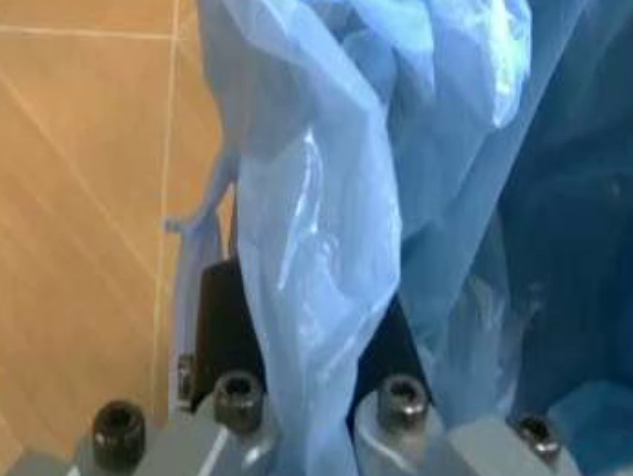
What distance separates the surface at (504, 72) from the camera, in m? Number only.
0.107
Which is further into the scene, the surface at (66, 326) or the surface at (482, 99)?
surface at (66, 326)
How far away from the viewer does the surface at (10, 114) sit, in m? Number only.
0.505
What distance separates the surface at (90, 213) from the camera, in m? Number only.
0.484
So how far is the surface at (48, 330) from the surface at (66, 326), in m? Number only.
0.014
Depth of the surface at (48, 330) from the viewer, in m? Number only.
0.439
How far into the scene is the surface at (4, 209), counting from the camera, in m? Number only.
0.469
